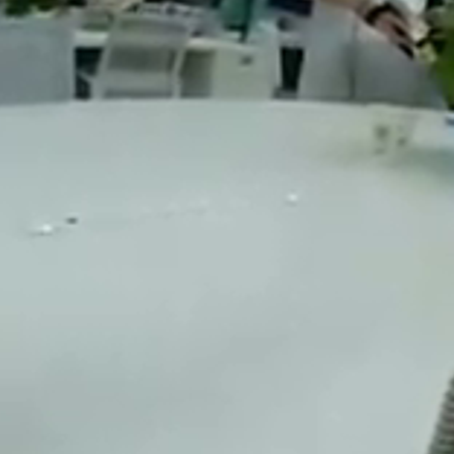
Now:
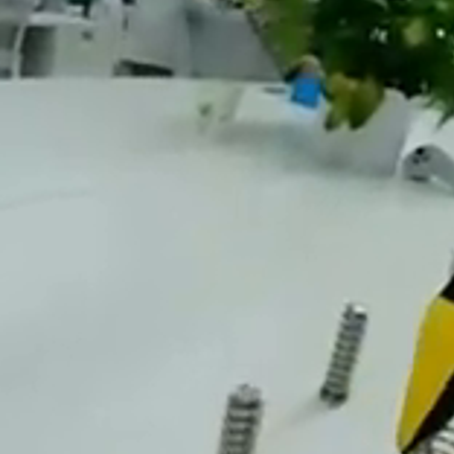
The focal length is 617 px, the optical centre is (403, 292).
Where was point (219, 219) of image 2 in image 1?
[405, 235]
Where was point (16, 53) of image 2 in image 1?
[175, 75]
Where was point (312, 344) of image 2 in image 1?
out of view
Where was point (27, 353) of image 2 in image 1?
[238, 342]
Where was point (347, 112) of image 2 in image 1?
out of view
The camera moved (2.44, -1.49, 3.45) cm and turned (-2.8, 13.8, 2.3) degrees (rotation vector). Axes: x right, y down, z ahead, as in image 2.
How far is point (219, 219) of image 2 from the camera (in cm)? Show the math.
In image 1: (405, 235)
Lens distortion: too large to triangulate
Depth ≈ 54.8 cm
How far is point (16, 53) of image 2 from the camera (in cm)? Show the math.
In image 1: (175, 75)
Lens distortion: too large to triangulate
Depth ≈ 228.5 cm
